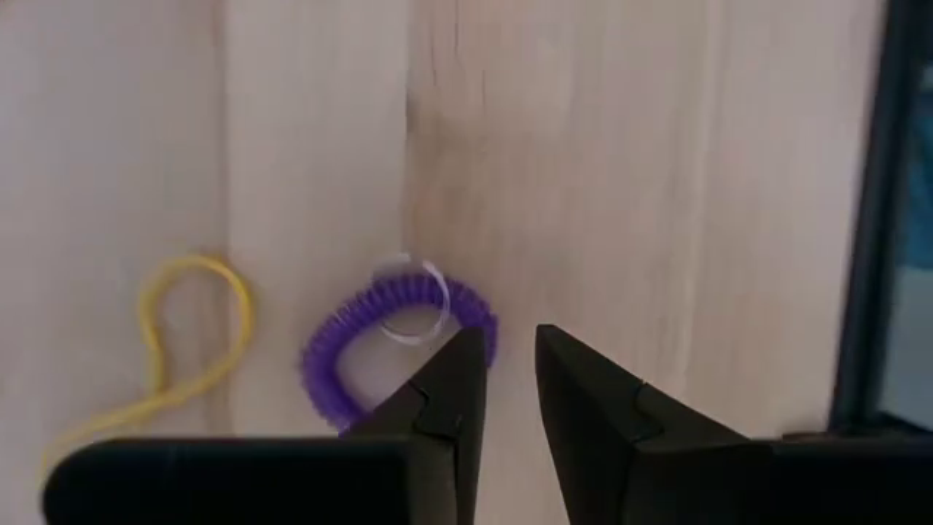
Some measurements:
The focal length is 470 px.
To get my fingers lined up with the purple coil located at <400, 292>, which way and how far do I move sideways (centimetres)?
Just about 2.9 centimetres to the left.
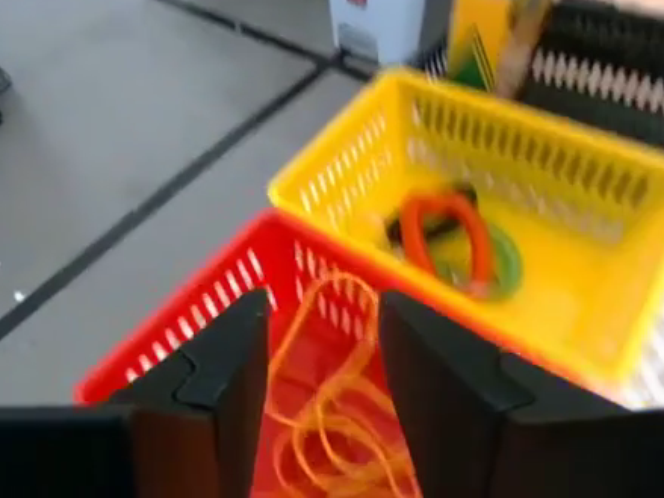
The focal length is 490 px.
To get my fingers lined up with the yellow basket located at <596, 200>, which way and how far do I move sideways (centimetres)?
Just about 14.1 centimetres to the right.
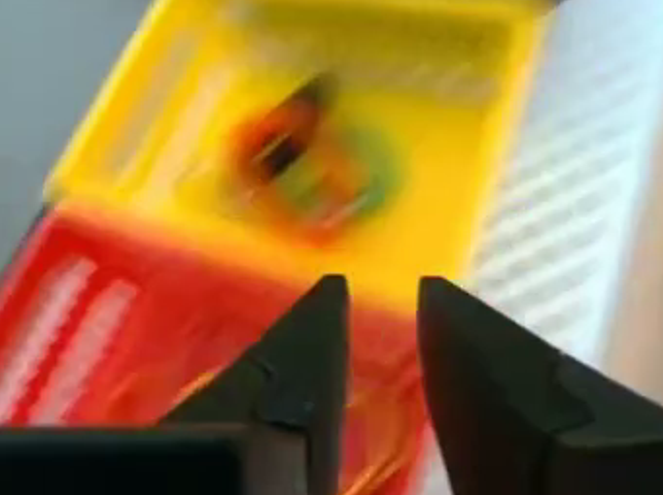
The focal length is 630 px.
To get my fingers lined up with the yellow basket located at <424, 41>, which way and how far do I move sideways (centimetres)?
Just about 2.6 centimetres to the right.
